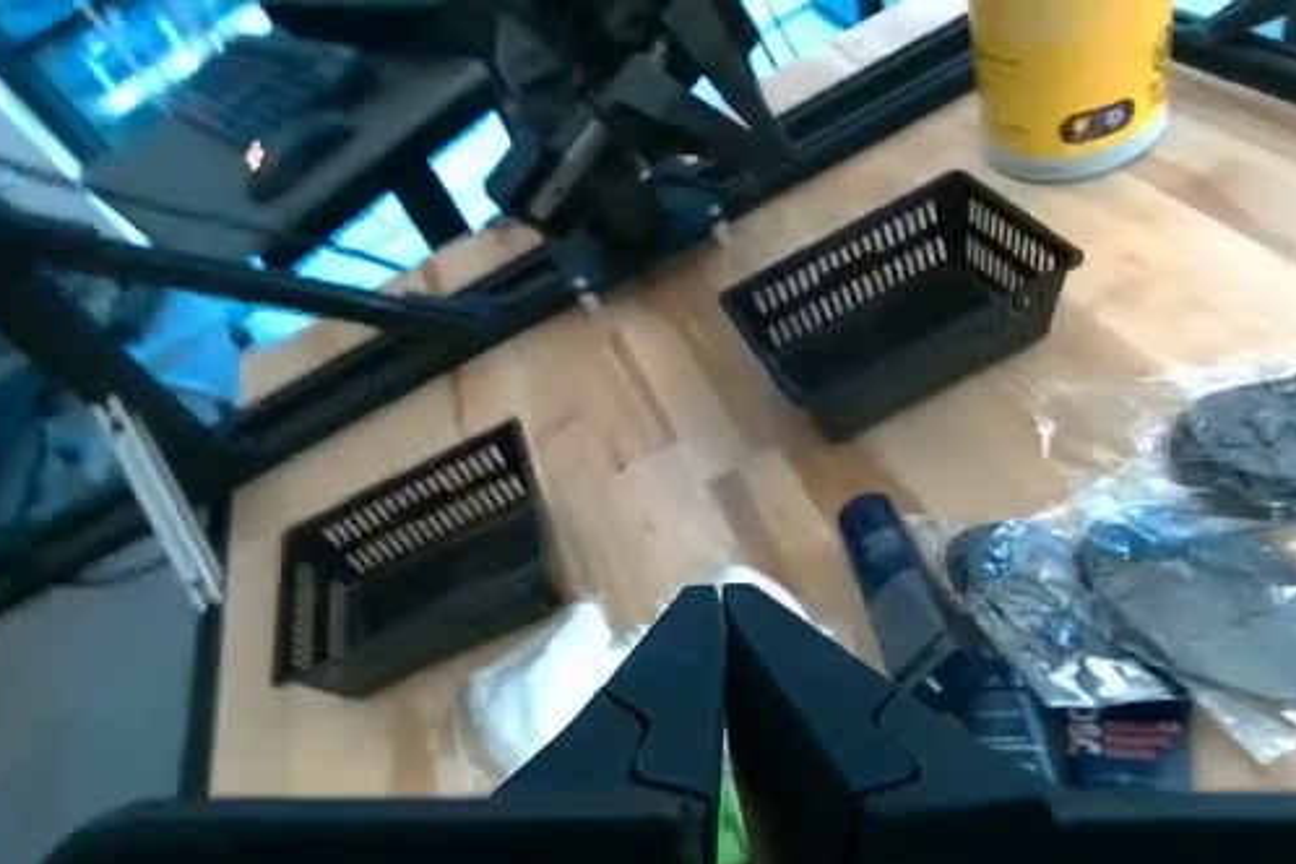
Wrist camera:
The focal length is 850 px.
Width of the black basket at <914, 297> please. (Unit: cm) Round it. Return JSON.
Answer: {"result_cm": 16}
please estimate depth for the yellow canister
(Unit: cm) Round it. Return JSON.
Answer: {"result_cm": 46}
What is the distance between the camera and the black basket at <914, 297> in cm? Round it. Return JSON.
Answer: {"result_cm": 49}
